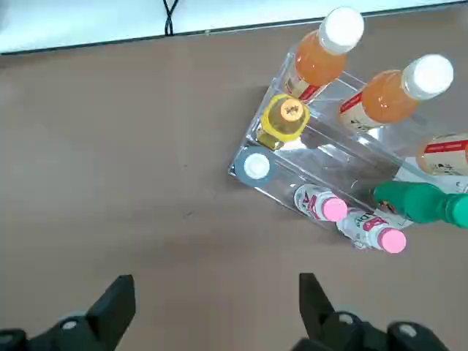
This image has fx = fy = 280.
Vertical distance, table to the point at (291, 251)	0.0 cm
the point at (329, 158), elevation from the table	3.0 cm
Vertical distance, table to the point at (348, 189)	3.1 cm
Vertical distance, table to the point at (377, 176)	3.3 cm
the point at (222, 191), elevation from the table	0.0 cm
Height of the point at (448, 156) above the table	25.5 cm
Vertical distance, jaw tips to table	49.8 cm
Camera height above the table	65.2 cm
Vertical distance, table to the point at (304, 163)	2.9 cm
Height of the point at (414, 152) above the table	18.7 cm
